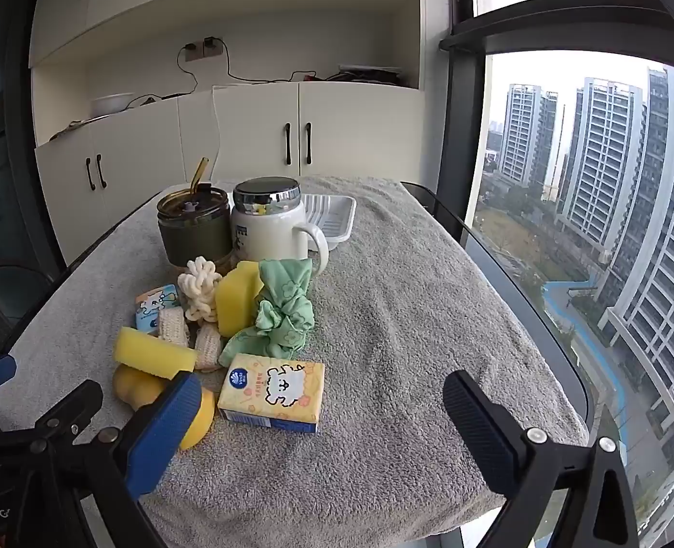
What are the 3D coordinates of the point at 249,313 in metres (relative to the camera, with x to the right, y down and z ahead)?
(-0.075, 0.034, 0.244)

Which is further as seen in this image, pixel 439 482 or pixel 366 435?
pixel 366 435

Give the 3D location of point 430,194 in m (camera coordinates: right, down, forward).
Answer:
(0.250, -0.214, 0.744)

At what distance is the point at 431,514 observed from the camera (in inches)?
5.76

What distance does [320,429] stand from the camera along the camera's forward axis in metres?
0.200

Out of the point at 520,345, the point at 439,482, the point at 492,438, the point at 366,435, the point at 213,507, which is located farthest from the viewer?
the point at 520,345

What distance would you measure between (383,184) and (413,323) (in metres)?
0.548

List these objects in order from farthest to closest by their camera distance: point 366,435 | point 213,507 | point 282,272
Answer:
point 282,272 > point 366,435 > point 213,507

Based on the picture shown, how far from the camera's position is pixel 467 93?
0.703 metres

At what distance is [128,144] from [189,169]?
10.46 inches

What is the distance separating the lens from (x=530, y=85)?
2.950ft

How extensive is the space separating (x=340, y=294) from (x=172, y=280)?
22.8cm

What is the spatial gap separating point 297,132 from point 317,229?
2.106ft

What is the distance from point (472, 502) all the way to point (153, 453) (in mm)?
208

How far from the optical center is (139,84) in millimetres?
929

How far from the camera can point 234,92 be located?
723 mm

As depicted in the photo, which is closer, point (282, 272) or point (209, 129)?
point (282, 272)

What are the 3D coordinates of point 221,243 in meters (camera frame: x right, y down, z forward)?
(-0.131, -0.036, 0.317)

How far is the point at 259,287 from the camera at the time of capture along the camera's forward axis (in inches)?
9.94

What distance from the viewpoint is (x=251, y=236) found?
0.985 ft

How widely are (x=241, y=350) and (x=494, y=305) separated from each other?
0.982 ft

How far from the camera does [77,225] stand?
0.866 m

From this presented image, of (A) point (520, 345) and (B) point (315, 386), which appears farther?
(A) point (520, 345)
